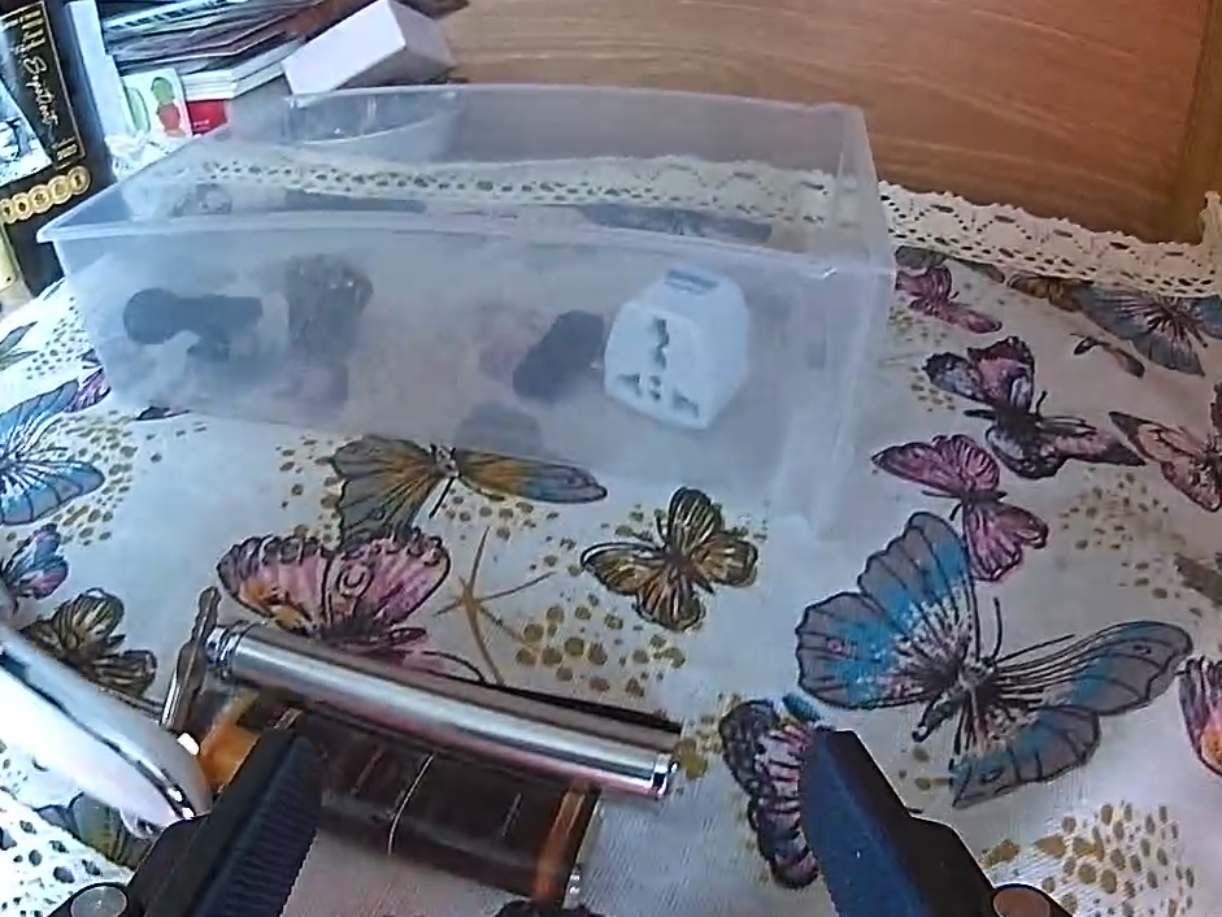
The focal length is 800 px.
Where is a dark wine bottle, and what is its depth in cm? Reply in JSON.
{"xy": [13, 62], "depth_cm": 27.3}
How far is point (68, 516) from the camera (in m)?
0.218
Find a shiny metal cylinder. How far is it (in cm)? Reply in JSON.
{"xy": [435, 692], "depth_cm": 15.5}
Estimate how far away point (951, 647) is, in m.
0.171
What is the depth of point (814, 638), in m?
0.176
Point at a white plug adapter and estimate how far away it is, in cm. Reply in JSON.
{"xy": [678, 344], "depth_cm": 18.3}
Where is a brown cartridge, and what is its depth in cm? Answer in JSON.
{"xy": [448, 816], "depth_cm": 13.6}
